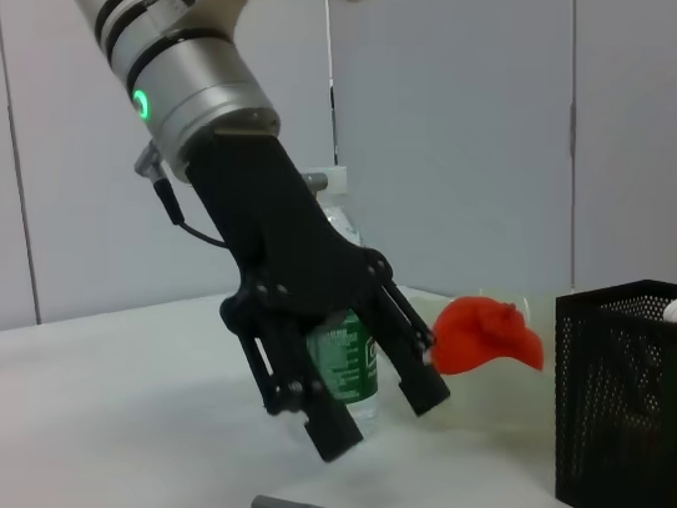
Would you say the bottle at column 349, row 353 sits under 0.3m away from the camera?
No.
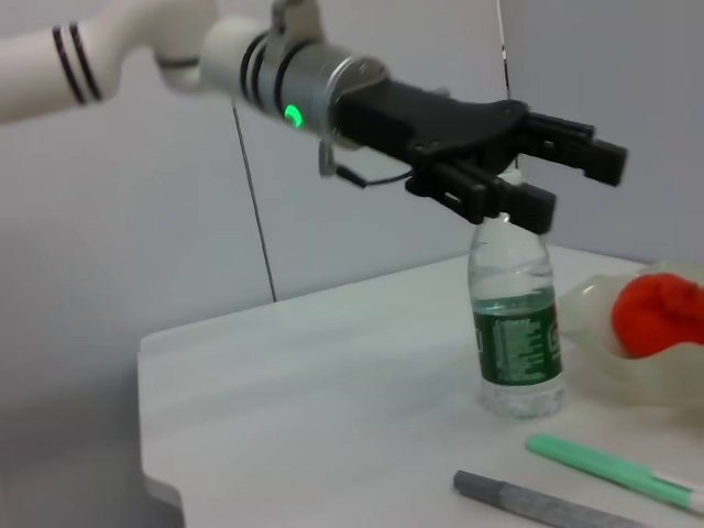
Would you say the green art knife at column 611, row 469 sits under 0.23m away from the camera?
No.
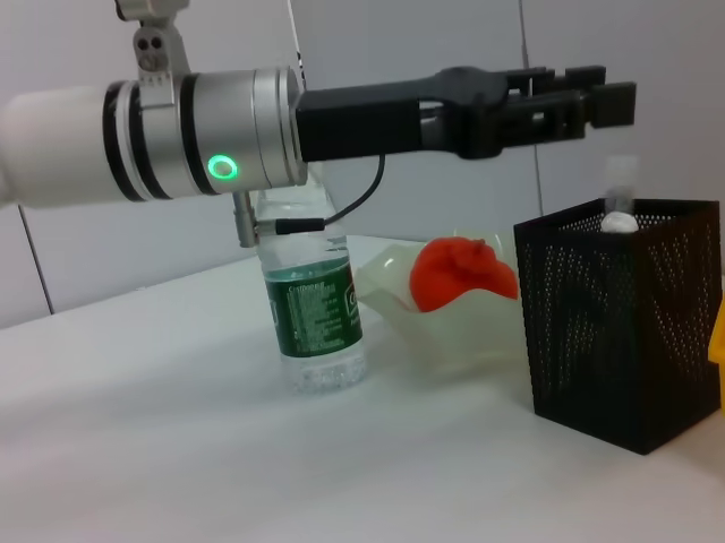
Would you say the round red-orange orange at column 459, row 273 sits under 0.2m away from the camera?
No.
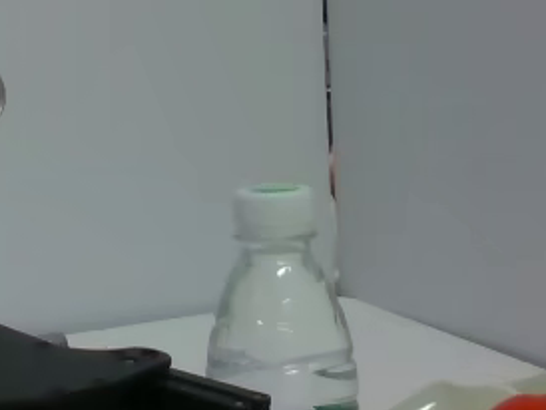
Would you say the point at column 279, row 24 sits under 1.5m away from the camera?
Yes.
